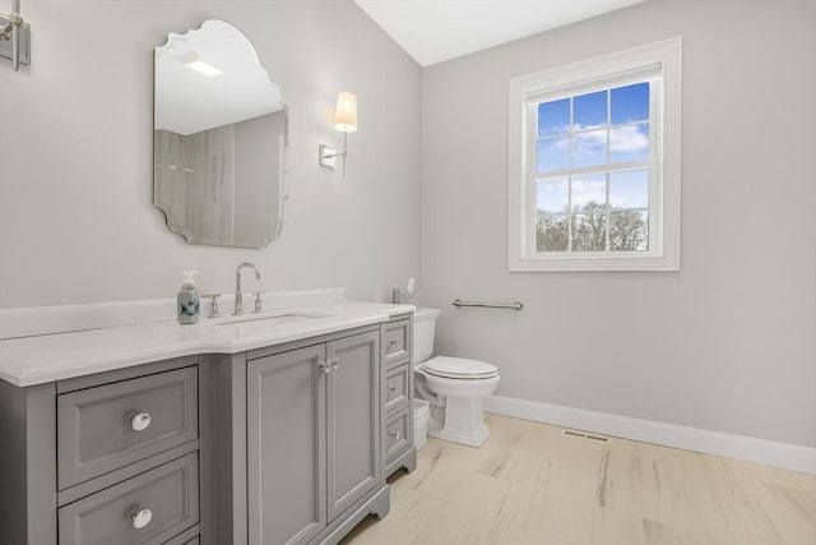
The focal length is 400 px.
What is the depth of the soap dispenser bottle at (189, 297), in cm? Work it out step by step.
Endpoints: (188, 271), (188, 324)
True size ≈ 18.9 cm
Size in pixels = 324 − 271 = 53 px
Distance from the camera = focal length × true size ÷ size in pixels = 400 × 18.9 ÷ 53 = 142.6 cm
